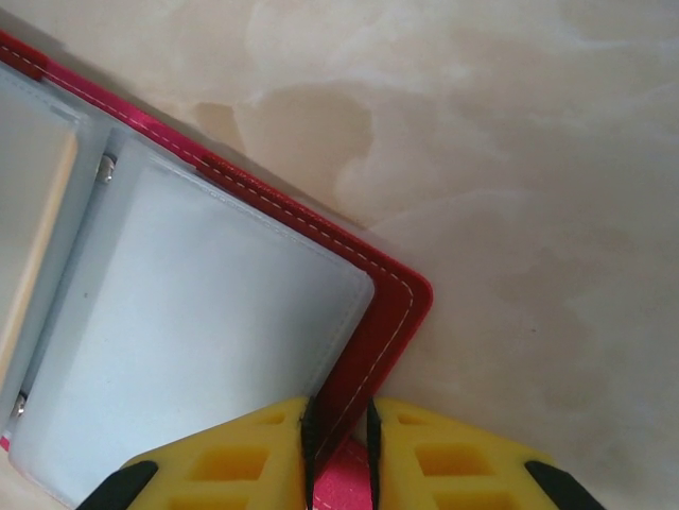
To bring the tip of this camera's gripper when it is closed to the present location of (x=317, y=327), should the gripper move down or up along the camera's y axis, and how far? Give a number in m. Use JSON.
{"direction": "up", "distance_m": 0.021}

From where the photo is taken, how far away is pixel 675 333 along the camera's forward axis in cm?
8.0

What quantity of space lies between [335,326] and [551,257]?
0.04 metres

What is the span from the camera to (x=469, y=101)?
8.1 centimetres

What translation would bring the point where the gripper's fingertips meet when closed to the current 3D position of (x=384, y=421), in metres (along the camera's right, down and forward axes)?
(0.008, -0.005, -0.016)

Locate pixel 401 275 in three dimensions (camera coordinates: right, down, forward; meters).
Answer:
(0.013, 0.003, 0.088)

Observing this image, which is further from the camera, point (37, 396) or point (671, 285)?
point (37, 396)

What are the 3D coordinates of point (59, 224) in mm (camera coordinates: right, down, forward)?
(-63, -8, 93)

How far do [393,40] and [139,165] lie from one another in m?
0.06

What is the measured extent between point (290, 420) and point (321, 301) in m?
0.02

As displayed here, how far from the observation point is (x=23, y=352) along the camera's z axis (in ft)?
0.34

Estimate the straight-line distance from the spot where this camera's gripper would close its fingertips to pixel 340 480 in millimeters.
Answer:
17

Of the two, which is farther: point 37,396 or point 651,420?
point 37,396

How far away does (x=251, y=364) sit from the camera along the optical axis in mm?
91

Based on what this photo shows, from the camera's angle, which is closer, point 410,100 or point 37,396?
point 410,100

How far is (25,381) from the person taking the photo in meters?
0.10

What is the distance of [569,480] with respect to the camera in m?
0.06

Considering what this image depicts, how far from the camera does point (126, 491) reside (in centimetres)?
5.7

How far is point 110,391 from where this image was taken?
0.328 feet

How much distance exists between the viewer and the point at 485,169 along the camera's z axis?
82mm

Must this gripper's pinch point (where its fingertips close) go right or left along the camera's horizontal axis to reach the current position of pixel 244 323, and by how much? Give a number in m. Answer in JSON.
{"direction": "left", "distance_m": 0.021}

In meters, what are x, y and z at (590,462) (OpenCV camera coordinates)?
(0.053, 0.043, 0.087)

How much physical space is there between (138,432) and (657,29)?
0.14 metres

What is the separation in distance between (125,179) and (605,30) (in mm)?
98

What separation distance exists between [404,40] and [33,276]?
0.10 metres
